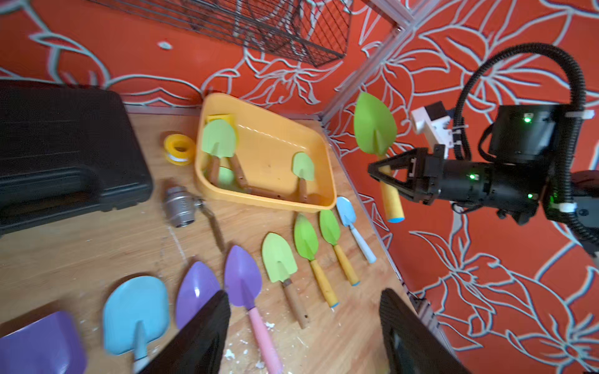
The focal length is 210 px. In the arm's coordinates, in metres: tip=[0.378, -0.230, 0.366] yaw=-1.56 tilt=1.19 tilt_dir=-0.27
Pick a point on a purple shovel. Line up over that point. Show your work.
Purple shovel: pixel (200, 285)
Spot straight below the gripper: (179, 333)
Error right in the picture ≈ 0.012 m
Error up in the picture ≈ 0.065 m
Picture right, in the arm's axes = (cos(yaw), sin(yaw)) = (cos(-1.56), sin(-1.56)) = (0.011, -1.000)
Picture up, in the arm's axes = (-sin(yaw), cos(yaw)) = (1.000, 0.011)
Move = error right * picture right + error up * picture up = 0.012 * (0.011, -1.000) + 0.065 * (1.000, 0.011) = (0.065, -0.011) m
Target = tip + move = (0.378, -0.230) + (0.065, -0.011) = (0.443, -0.241) m
Length of the move = sqrt(0.065^2 + (-0.011)^2) = 0.066 m
Already lined up (within 0.02 m)? 0.066 >= 0.02, so no
